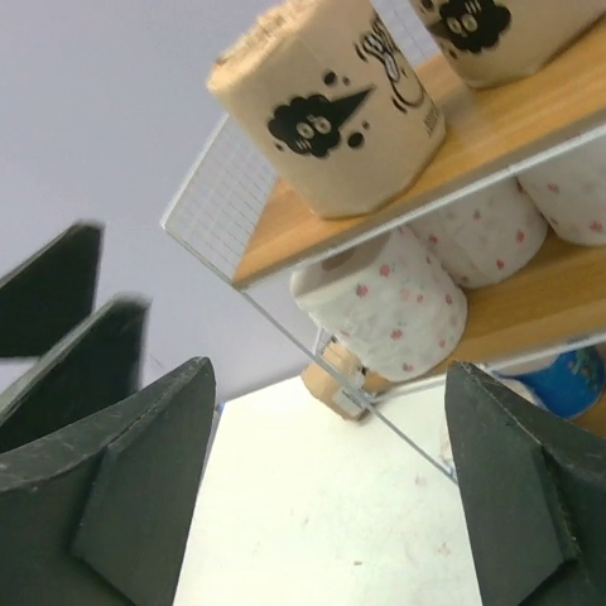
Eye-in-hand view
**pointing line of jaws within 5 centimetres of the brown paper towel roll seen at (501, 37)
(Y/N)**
N

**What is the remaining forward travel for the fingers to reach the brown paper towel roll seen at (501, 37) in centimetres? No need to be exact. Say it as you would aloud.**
twenty-three centimetres

